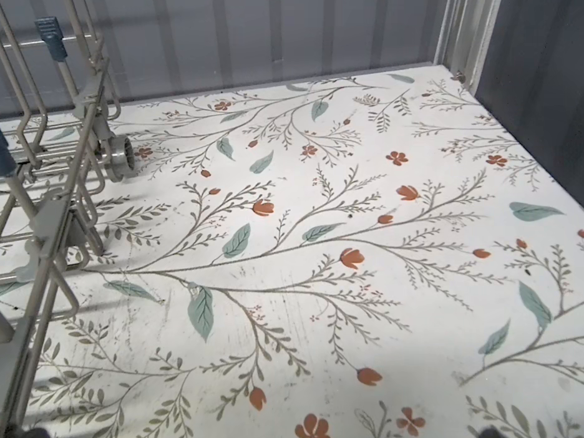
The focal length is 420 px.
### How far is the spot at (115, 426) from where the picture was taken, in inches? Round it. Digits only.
8

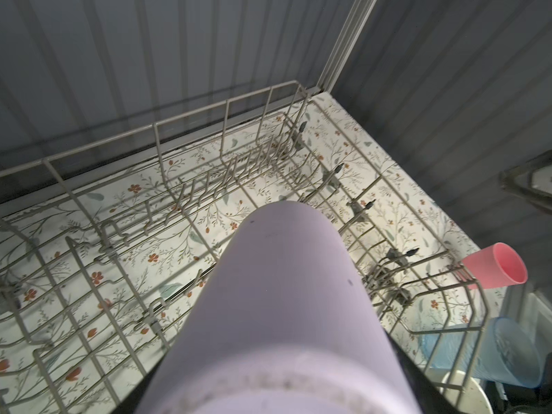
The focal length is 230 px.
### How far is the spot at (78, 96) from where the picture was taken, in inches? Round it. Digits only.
13

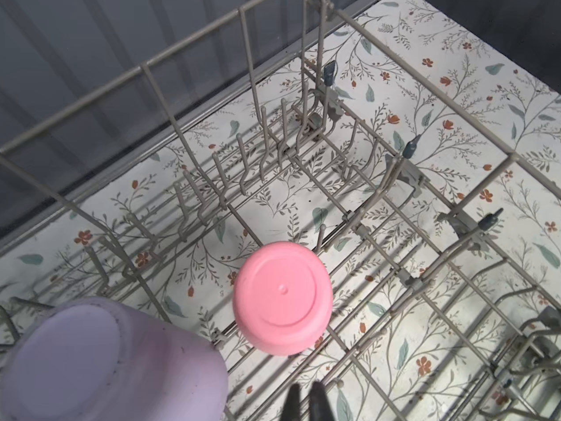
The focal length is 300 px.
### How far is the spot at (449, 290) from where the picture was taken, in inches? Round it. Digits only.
12

